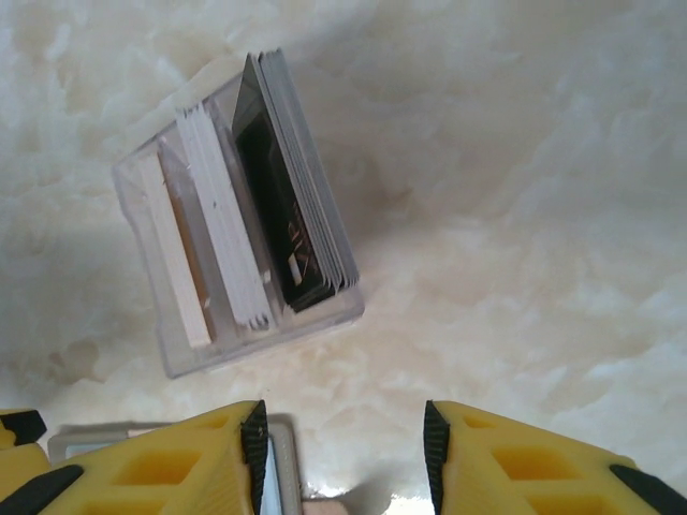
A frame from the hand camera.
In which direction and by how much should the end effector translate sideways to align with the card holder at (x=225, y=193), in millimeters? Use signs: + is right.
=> -43
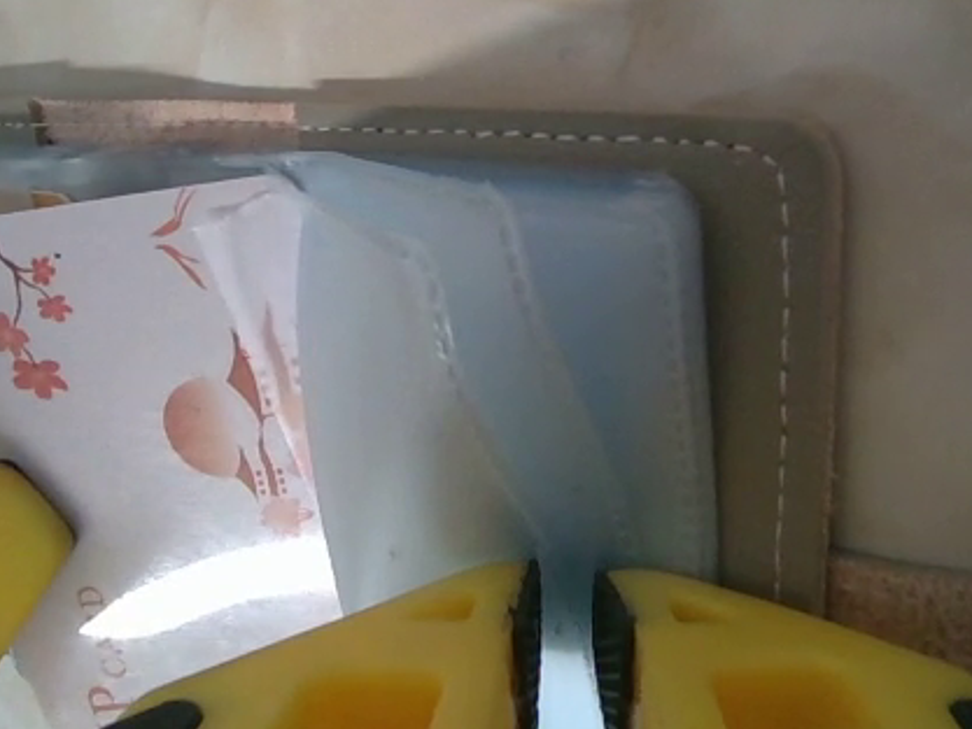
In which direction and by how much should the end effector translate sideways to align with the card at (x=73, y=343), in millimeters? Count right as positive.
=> -60
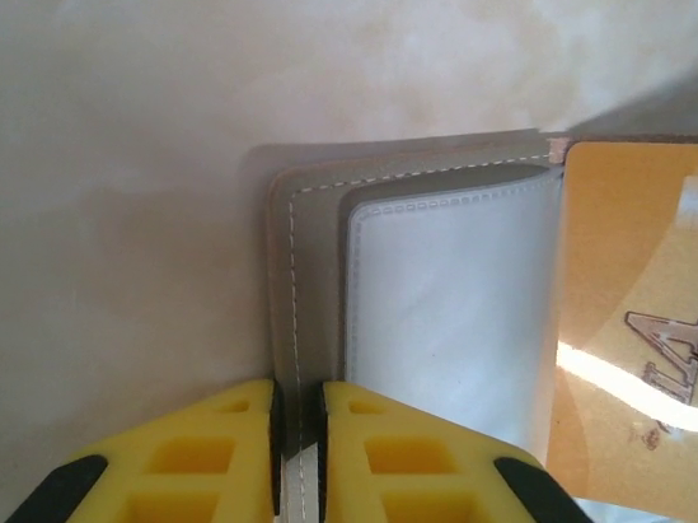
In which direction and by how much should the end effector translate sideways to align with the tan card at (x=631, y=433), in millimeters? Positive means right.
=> 74
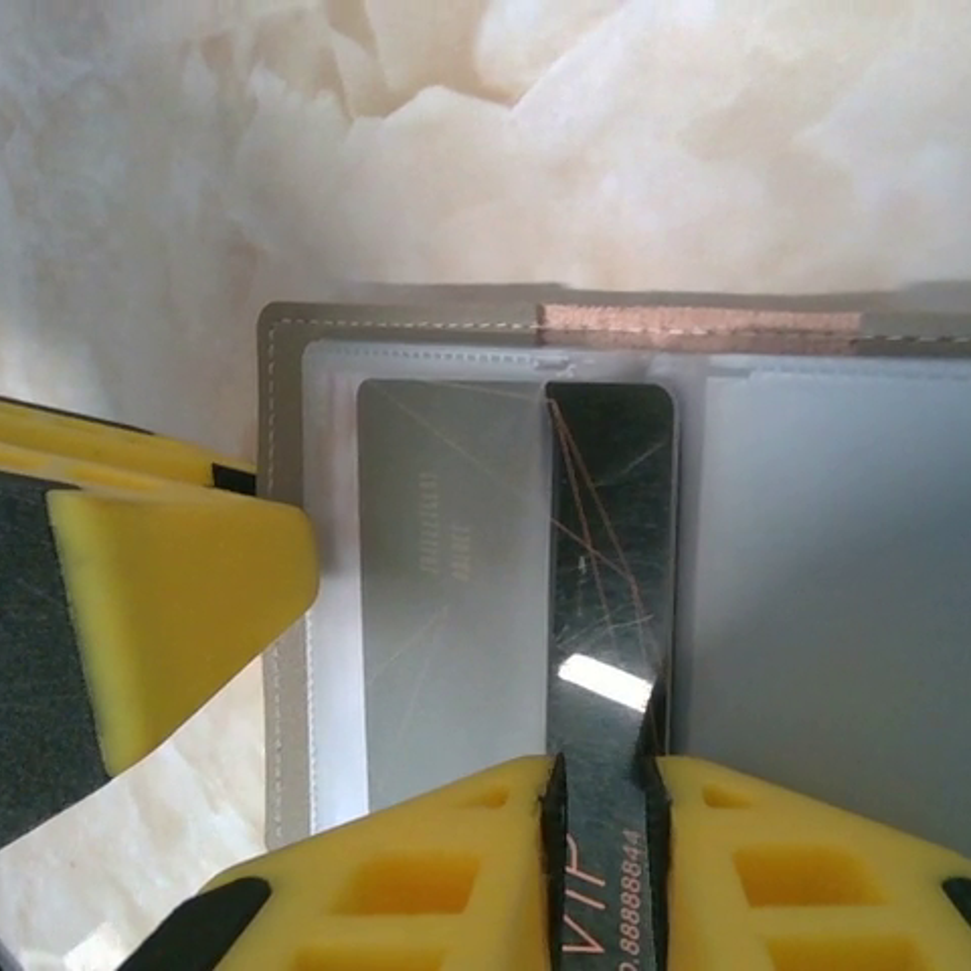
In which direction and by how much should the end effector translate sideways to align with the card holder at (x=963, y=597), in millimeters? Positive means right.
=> 34
